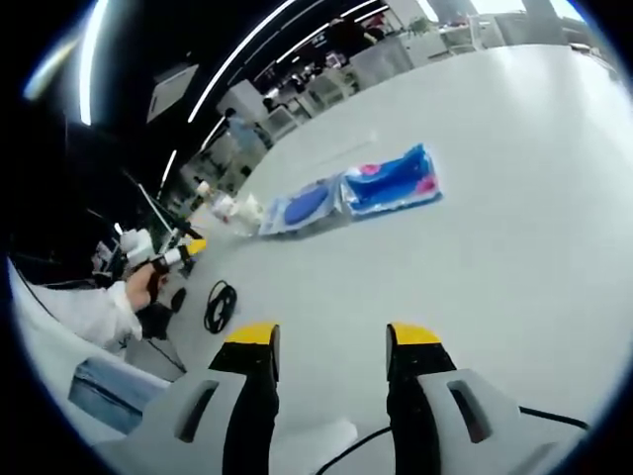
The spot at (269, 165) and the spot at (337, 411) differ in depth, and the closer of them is the spot at (337, 411).
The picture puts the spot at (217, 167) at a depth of 4771 millimeters.
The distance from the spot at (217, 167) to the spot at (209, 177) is 342 millimeters.
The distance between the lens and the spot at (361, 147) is 420 millimeters.
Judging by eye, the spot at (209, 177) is 4785 millimeters from the camera.
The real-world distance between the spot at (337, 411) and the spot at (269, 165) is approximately 908 millimeters.
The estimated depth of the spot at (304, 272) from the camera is 289 millimeters.
